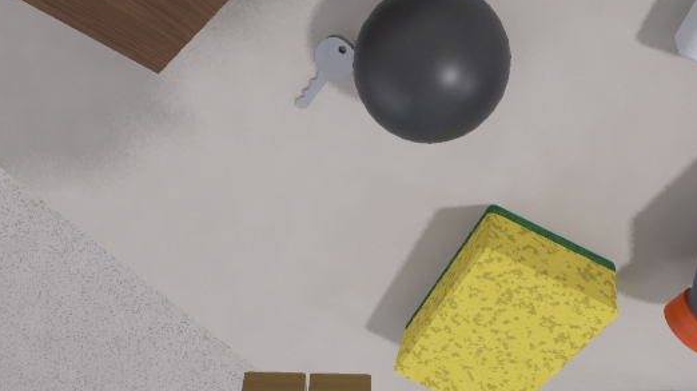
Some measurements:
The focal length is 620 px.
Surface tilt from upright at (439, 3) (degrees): 21
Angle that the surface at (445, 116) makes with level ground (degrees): 25
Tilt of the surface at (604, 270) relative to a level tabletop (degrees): 88
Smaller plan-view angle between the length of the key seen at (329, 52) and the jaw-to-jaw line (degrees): 55
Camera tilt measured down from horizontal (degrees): 51
